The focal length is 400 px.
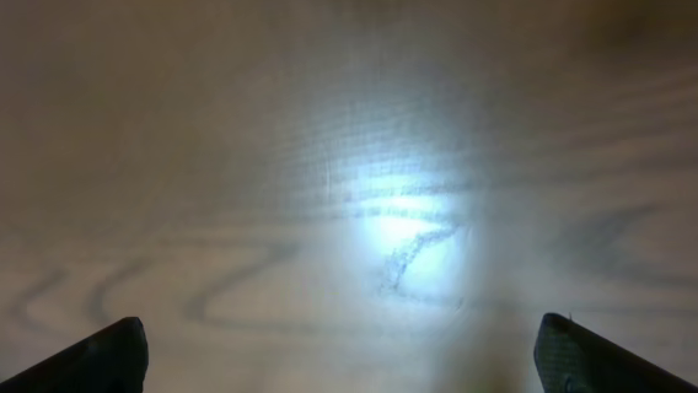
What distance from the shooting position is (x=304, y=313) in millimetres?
242

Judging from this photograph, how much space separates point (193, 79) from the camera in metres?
0.187

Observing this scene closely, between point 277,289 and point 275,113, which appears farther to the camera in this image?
point 277,289

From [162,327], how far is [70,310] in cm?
8.8

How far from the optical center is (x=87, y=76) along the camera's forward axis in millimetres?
201

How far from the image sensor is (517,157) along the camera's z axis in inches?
6.58

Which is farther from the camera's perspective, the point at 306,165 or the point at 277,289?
the point at 277,289

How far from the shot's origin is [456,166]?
0.175m

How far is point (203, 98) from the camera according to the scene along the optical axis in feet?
0.625

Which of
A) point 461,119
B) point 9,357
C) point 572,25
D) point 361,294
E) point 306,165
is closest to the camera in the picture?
point 572,25

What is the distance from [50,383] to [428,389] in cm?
22.5

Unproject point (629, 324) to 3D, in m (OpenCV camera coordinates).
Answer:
(0.133, 0.061, 0.190)

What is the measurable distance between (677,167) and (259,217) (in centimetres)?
18.6

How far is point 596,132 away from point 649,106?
0.018 meters

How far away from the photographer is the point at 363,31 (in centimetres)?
15.9

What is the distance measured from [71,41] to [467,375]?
10.92 inches

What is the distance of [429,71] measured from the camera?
0.525 feet

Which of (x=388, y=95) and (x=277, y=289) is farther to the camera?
(x=277, y=289)

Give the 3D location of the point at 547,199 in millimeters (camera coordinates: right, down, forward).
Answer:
(85, 1, 172)

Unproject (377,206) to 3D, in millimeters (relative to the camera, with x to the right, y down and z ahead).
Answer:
(14, 5, 195)

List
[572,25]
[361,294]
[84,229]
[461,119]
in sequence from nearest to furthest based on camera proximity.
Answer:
[572,25] < [461,119] < [361,294] < [84,229]

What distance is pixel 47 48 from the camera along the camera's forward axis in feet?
0.654

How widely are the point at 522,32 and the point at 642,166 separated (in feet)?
0.231
